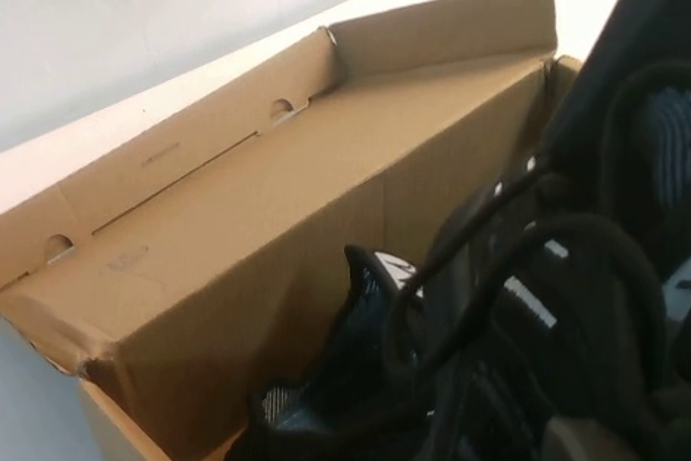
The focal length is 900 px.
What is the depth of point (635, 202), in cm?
17.1
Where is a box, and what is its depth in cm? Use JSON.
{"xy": [174, 274], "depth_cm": 44.3}
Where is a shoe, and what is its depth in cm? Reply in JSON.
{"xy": [328, 438], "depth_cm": 39.9}
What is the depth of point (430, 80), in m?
0.57
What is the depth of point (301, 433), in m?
0.39
